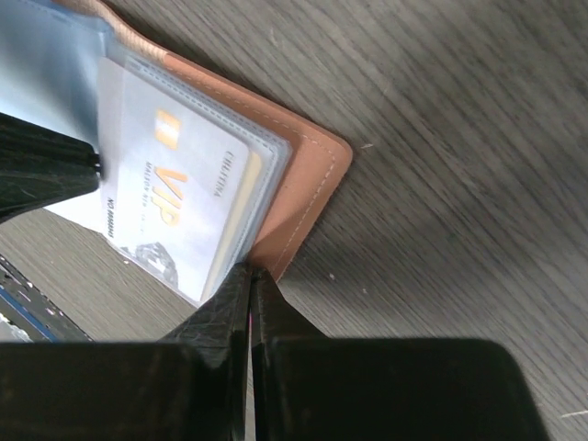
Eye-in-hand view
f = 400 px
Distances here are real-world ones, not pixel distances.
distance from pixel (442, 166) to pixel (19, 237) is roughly 25 centimetres
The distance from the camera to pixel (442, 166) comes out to 10 centimetres.
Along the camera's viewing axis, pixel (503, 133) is 9 centimetres out.
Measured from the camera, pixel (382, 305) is 14 centimetres away.
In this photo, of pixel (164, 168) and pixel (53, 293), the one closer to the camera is pixel (164, 168).
